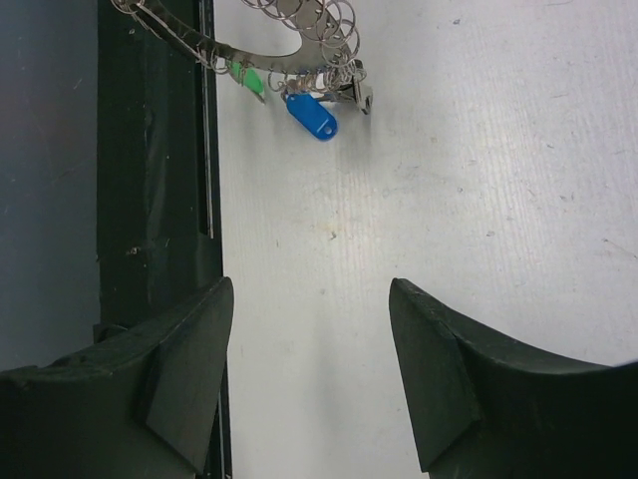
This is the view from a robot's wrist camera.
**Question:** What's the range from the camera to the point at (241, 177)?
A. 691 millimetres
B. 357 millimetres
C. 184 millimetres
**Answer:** B

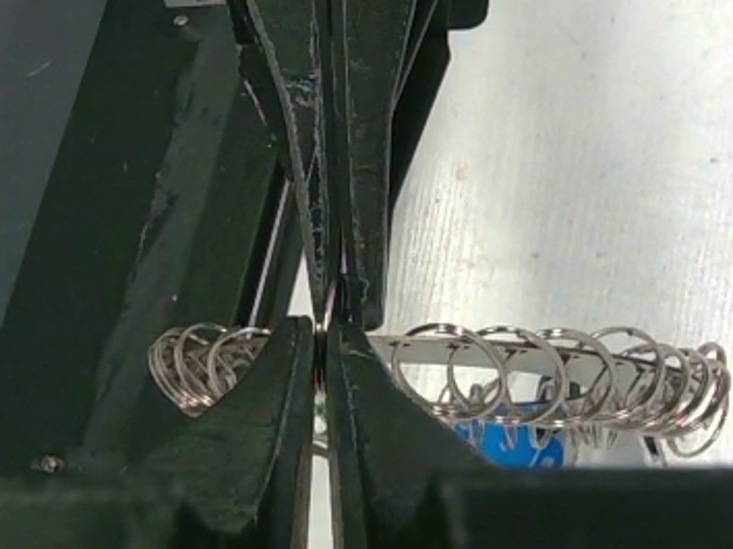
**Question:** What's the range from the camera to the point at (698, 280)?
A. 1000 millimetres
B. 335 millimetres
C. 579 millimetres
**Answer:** B

